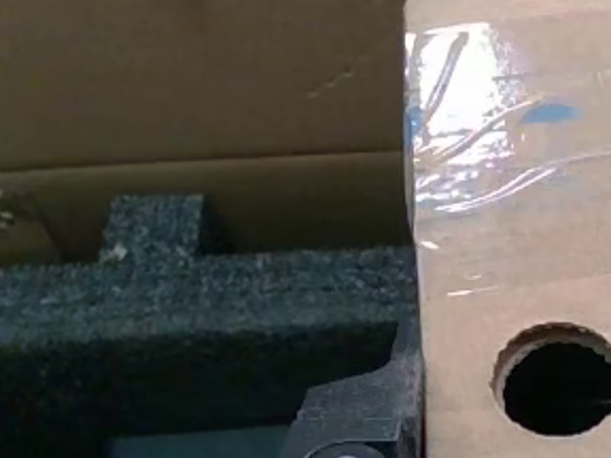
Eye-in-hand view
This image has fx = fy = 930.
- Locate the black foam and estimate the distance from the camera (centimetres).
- <149, 327>, 40.3 cm
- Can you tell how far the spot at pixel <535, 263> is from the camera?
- 14.5 cm
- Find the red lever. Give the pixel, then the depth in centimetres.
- no red lever in this image
